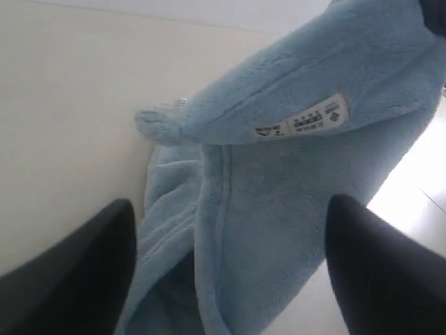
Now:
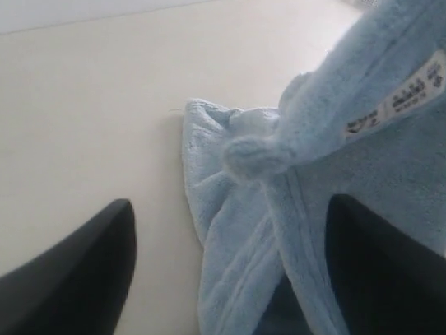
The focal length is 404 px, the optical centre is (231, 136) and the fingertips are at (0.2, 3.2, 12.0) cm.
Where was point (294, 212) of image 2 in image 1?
[219, 189]
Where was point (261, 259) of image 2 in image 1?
[187, 225]
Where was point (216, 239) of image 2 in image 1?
[160, 210]
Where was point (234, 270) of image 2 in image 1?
[162, 230]
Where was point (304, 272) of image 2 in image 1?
[208, 237]
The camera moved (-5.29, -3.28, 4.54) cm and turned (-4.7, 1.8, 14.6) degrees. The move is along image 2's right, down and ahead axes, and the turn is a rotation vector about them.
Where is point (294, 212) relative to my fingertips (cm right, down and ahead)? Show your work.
In image 1: (219, 189)
Lens distortion: small
Corrected for the turn = (219, 189) rotated by (4.7, -1.8, -14.6) degrees = (216, 159)
Parallax in x = 216 - 294 = -78 px
Pixels from centre = 216 - 231 = -15 px
Depth = (focal length × move right - pixels from centre × move ahead) / parallax = (404 × (-5.29) - (-15) × 4.54) / (-78) = (-2137.16 - (-68.1)) / (-78) = -2069.06 / (-78) = 26.5 cm
Right of the camera = (x - centre x) × depth / focal length = (294 - 231) × 26.5 / 404 = 4.1 cm
Down from the camera = (y - centre y) × depth / focal length = (212 - 136) × 26.5 / 404 = 5.0 cm
From the fingertips = (right, down, depth) - fingertips = (4.1, 5.0, 26.5) - (0.2, 3.2, 12.0) = (3.9, 1.8, 14.5) cm
Would the fingertips close on that exact spot? no
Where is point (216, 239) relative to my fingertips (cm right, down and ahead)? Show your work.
In image 1: (160, 210)
Lens distortion: small
Corrected for the turn = (160, 210) rotated by (4.7, -1.8, -14.6) degrees = (165, 194)
Parallax in x = 165 - 216 = -51 px
Pixels from centre = 165 - 231 = -66 px
Depth = (focal length × move right - pixels from centre × move ahead) / parallax = (404 × (-5.29) - (-66) × 4.54) / (-51) = (-2137.16 - (-299.64)) / (-51) = -1837.52 / (-51) = 36.0 cm
Right of the camera = (x - centre x) × depth / focal length = (216 - 231) × 36.0 / 404 = -1.3 cm
Down from the camera = (y - centre y) × depth / focal length = (239 - 136) × 36.0 / 404 = 9.2 cm
From the fingertips = (right, down, depth) - fingertips = (-1.3, 9.2, 36.0) - (0.2, 3.2, 12.0) = (-1.5, 6.0, 24.0) cm
Would the fingertips close on that exact spot? no
